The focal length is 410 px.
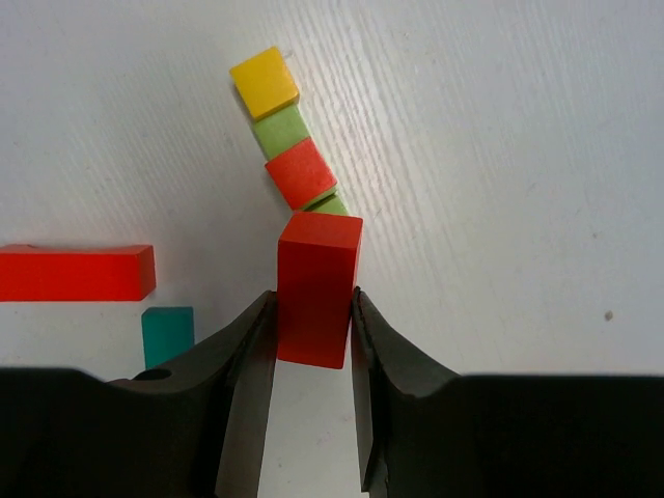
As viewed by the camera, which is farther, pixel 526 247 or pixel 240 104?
pixel 526 247

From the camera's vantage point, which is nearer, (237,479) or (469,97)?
(237,479)

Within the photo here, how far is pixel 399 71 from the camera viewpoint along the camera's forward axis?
0.215 metres

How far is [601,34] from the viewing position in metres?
0.219

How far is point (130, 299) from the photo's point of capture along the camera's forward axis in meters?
0.206

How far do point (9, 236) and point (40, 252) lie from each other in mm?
35

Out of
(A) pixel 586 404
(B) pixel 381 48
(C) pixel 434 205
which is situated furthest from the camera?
(C) pixel 434 205

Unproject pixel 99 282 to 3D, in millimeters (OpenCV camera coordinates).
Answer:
(-118, 14, 203)

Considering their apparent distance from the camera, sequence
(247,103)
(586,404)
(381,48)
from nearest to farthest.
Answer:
(586,404)
(247,103)
(381,48)

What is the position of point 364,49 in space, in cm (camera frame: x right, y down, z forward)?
(1.7, -10.8, 21.1)

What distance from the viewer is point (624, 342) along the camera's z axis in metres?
0.263

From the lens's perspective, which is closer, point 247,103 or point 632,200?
point 247,103

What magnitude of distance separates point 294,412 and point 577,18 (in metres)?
0.277

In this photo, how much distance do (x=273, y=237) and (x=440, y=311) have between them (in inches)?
4.34

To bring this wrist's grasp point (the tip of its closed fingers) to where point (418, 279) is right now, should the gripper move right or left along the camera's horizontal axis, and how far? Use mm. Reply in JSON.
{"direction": "right", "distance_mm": 58}

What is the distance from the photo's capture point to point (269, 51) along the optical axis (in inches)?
7.33

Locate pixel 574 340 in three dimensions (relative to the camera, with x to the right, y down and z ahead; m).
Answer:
(0.156, 0.055, 0.260)

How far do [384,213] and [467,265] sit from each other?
60 millimetres

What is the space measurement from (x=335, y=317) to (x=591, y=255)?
7.68 inches

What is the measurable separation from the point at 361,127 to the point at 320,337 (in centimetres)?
12.8

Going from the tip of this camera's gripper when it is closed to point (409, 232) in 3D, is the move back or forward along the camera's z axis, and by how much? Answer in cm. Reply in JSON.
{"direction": "forward", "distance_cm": 8.6}

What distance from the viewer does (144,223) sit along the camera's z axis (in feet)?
0.728

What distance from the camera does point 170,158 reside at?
21.5 cm

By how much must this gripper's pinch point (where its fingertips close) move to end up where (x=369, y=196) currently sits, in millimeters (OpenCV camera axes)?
(27, -49, 79)

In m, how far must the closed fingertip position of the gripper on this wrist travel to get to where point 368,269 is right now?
0.093

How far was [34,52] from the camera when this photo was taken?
0.200 meters

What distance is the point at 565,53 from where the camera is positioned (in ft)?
0.721
